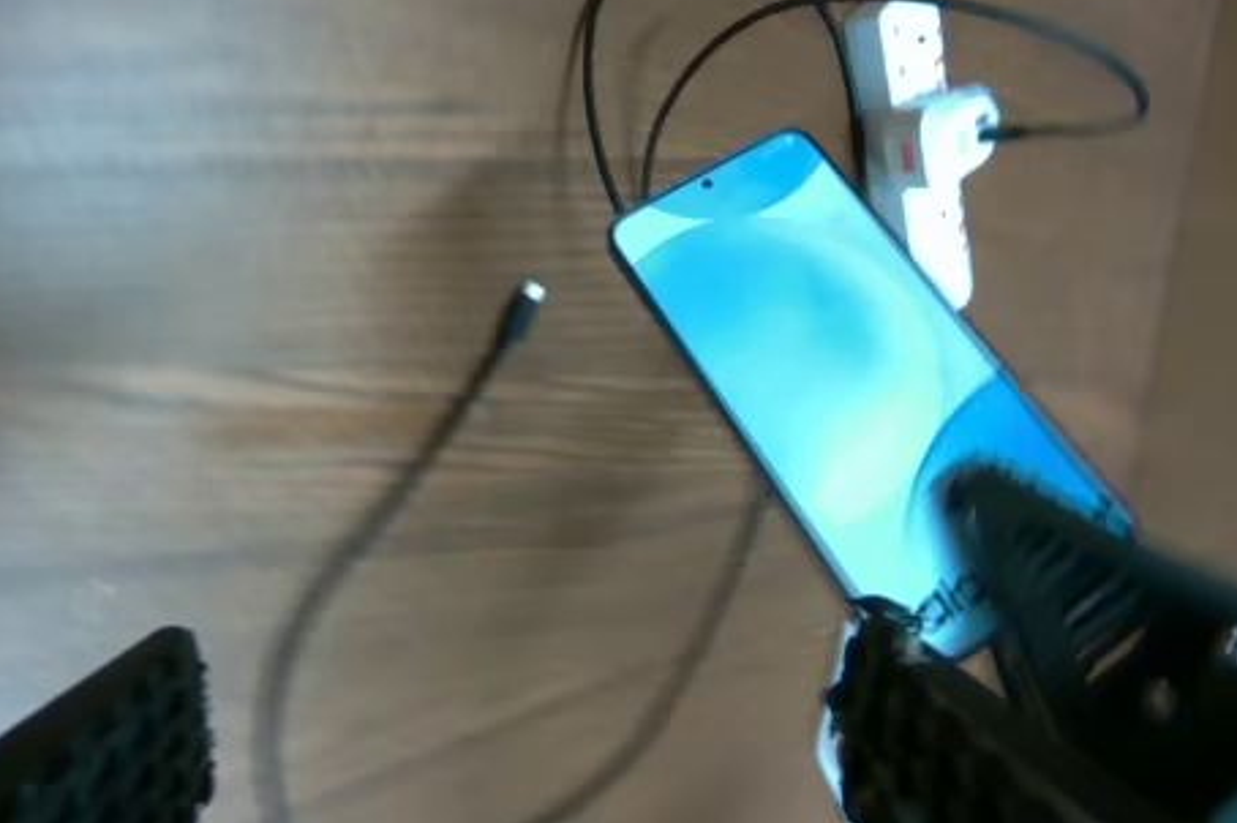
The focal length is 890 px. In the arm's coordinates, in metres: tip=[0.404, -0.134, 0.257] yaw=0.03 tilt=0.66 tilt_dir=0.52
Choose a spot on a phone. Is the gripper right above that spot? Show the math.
Phone: pixel (867, 396)
Where the gripper would land: (69, 350)
Gap right in the picture ≈ 0.176 m
Gap up in the picture ≈ 0.000 m
Picture right, in the arm's axes = (cos(yaw), sin(yaw)) = (cos(0.03), sin(0.03)) = (1.000, 0.030)
Picture up, in the arm's axes = (-sin(yaw), cos(yaw)) = (-0.030, 1.000)
Move = gap right * picture right + gap up * picture up = 0.176 * (1.000, 0.030) + 0.000 * (-0.030, 1.000) = (0.176, 0.005) m
Target = tip + move = (0.404, -0.134) + (0.176, 0.005) = (0.580, -0.129) m
Length of the move = sqrt(0.176^2 + 0.005^2) = 0.176 m
Lined up (within 0.02 m)? 0.176 >= 0.02, so no
